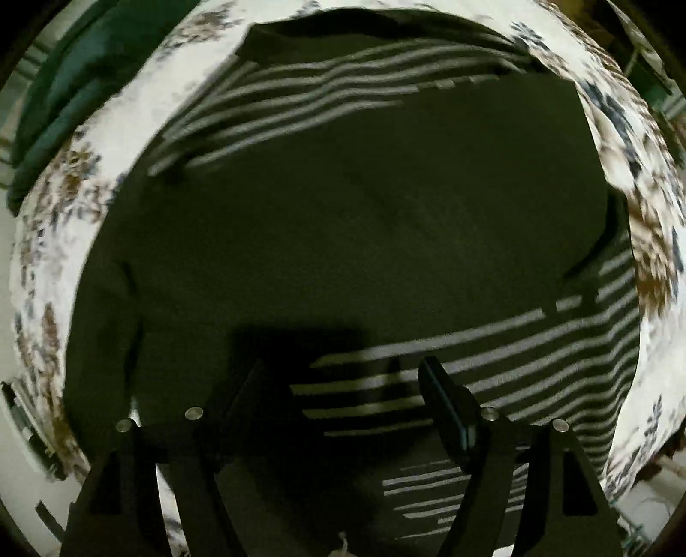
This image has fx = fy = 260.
Give me the depth of pixel 195,238. Measure in cm. Format: JSON
=> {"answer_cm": 19.7}
Determine whether pixel 308,158 is positioned at a distance of less than 8.6 cm from the camera. Format: JSON
=> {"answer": false}
depth of pixel 397,97 relative to pixel 506,391, how much more
Measure in cm. Format: JSON
=> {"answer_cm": 2.9}
Depth reading at pixel 116,254 (cm)? Format: JSON
=> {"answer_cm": 19.6}
